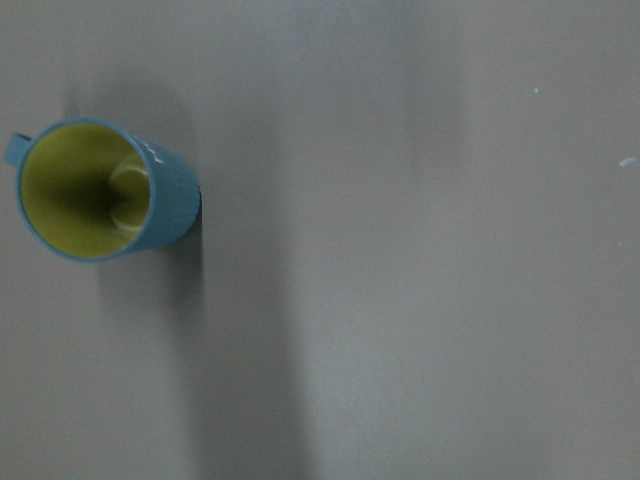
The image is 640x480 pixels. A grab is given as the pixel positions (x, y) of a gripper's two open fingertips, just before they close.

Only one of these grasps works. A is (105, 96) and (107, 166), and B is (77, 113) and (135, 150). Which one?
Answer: A

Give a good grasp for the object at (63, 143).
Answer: [[140, 119], [147, 260]]

